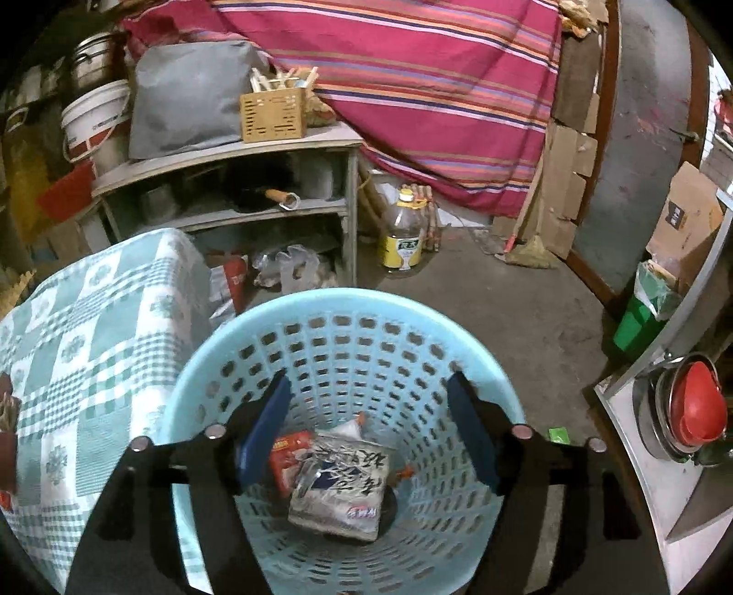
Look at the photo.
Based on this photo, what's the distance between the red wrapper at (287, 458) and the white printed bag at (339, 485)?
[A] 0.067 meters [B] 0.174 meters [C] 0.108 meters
A

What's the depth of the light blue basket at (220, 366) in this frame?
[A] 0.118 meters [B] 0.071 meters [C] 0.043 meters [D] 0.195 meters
D

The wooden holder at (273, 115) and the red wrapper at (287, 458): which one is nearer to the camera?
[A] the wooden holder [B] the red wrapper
B

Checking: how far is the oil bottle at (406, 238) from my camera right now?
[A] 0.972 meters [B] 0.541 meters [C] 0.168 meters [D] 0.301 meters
A

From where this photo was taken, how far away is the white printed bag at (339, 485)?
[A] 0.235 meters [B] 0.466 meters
A

